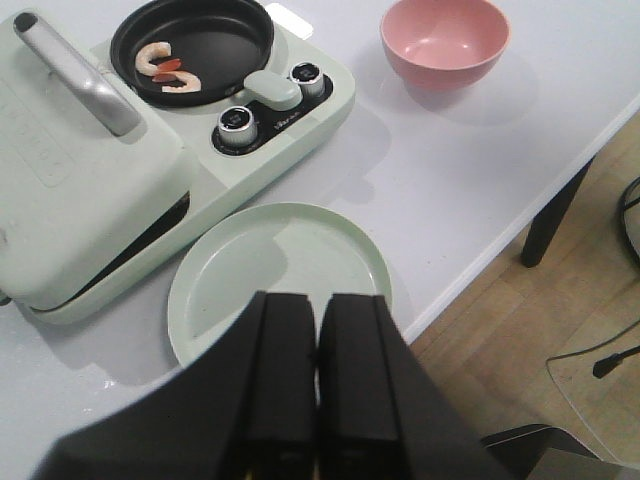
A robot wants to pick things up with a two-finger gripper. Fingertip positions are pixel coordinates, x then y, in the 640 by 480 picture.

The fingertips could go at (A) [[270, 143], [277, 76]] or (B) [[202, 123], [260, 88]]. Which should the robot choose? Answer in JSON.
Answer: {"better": "A", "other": "finger_hits_object"}

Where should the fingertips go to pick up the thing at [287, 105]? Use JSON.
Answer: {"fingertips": [[248, 124], [305, 94]]}

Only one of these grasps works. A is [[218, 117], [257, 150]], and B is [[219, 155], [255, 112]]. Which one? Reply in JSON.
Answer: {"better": "A", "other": "blocked"}

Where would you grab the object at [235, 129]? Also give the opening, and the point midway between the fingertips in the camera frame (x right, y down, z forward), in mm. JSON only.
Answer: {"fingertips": [[210, 115], [256, 159]], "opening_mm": 73, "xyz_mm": [-78, -73, 438]}

